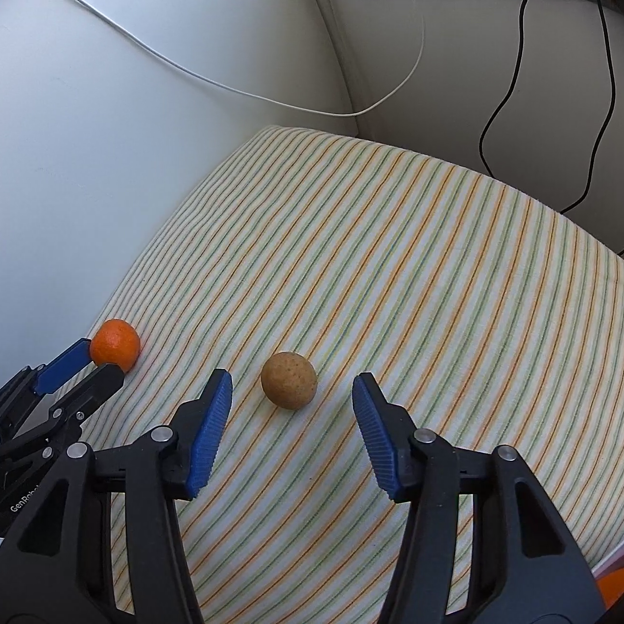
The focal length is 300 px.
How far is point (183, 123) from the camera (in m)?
0.199
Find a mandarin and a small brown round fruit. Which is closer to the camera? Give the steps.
Mandarin: pixel (114, 345), depth ≈ 15.7 cm
Small brown round fruit: pixel (289, 380), depth ≈ 11.4 cm
Comparison: 11.4 < 15.7
Closer to the camera: small brown round fruit
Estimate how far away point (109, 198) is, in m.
0.188
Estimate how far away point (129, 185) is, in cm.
19.5
